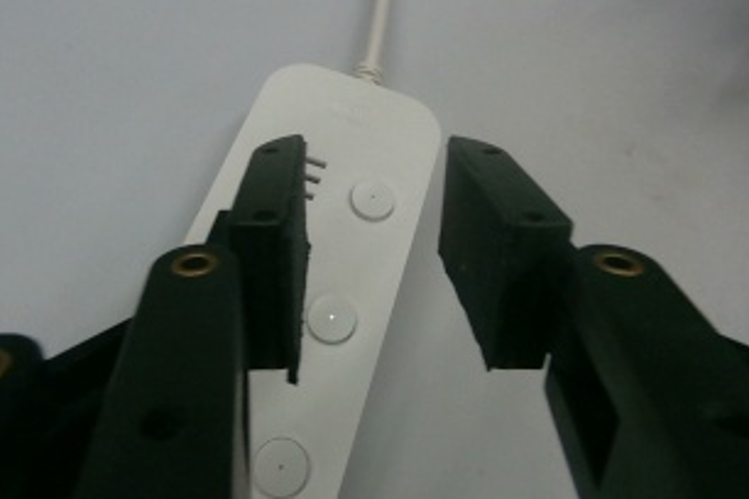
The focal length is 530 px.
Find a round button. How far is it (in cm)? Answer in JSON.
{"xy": [331, 316], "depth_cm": 15.9}
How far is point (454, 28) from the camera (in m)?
0.26
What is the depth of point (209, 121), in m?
0.22
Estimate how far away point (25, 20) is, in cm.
23.2
